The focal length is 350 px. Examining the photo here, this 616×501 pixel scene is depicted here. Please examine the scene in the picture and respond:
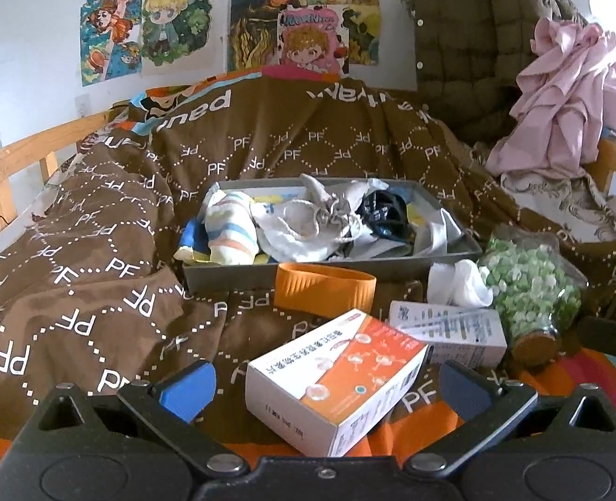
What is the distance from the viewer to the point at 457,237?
0.404m

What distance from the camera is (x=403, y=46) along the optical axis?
108.2 cm

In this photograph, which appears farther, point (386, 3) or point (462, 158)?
point (386, 3)

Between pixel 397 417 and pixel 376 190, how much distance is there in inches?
12.94

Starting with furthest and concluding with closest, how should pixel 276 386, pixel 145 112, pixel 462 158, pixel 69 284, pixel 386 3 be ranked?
pixel 386 3 → pixel 145 112 → pixel 462 158 → pixel 69 284 → pixel 276 386

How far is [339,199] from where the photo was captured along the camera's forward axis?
1.361 feet

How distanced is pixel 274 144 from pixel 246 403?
52.6 centimetres

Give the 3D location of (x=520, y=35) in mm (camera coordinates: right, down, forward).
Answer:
(489, -530, 591)

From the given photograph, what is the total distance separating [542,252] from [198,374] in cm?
38.2

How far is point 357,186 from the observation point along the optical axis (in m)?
0.492

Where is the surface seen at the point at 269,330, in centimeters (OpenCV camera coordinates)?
(-3.6, 7.4, 31.4)

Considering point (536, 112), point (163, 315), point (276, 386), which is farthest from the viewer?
point (536, 112)

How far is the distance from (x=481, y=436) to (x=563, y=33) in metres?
0.837

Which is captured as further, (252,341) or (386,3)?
(386,3)

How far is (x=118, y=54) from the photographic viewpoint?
95.3 cm

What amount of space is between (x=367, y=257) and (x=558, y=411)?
350mm

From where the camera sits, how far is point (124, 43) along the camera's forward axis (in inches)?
36.97

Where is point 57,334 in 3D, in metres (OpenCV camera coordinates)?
(-0.204, 0.062, 0.220)

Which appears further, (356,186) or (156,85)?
(156,85)

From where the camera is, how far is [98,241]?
33.9cm

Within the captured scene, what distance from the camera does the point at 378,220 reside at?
45.1cm

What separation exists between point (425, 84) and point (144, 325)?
0.935 meters

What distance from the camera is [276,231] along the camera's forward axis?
42.7cm
